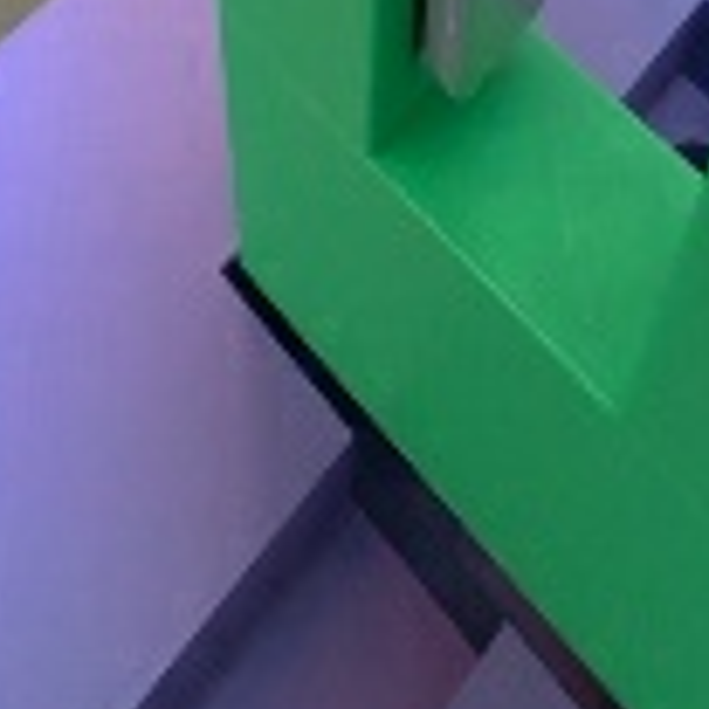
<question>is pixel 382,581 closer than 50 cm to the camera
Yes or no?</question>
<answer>Yes</answer>
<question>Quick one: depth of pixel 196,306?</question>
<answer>Its depth is about 19.6 cm.</answer>
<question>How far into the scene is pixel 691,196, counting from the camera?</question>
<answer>14.9 cm.</answer>
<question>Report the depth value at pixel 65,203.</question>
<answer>I'd say 20.3 cm.</answer>
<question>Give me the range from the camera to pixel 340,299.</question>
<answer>17.7 cm, roughly.</answer>
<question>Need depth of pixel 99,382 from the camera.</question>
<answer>The depth is 19.1 cm.</answer>
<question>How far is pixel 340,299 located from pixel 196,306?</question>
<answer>Just about 3.3 cm.</answer>
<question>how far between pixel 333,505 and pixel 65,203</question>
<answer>Looks like 6.6 cm.</answer>
